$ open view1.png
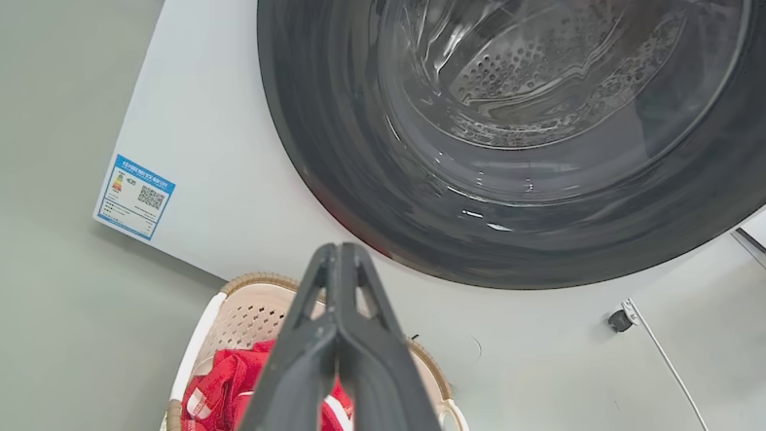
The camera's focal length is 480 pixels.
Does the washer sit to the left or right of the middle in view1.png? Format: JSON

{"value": "right"}

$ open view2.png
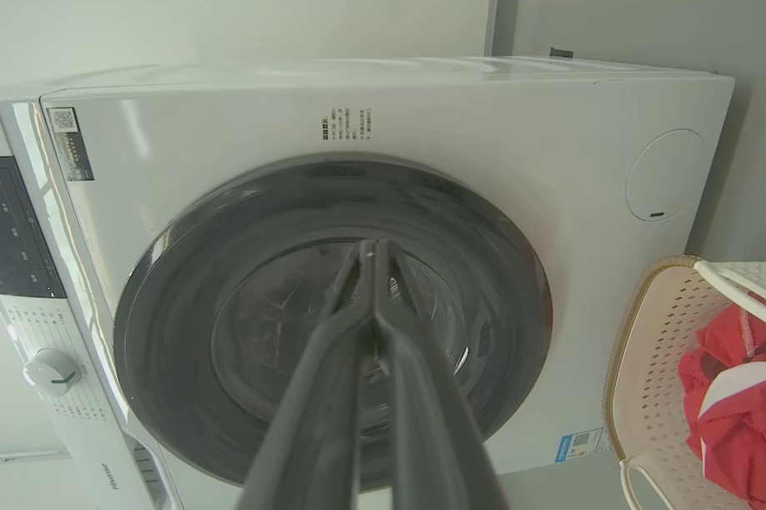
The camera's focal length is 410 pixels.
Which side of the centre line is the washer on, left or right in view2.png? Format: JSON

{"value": "left"}

